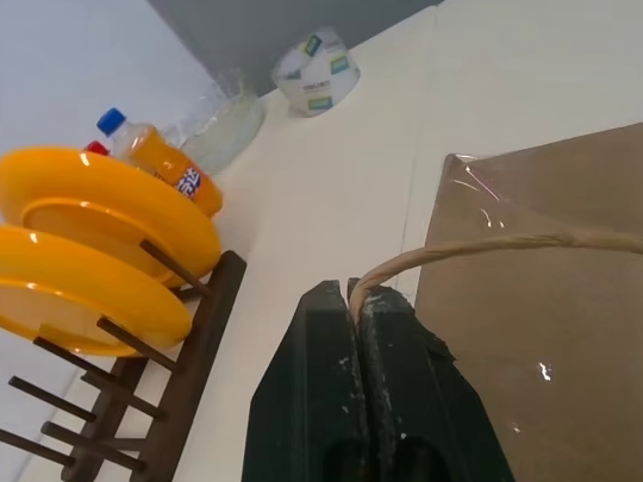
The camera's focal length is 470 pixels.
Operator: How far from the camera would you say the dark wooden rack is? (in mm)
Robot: 319 millimetres
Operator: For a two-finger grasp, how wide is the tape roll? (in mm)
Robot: 84 millimetres
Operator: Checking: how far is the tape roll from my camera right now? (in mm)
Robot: 517 millimetres
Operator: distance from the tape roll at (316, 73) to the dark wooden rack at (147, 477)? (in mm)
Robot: 422 millimetres
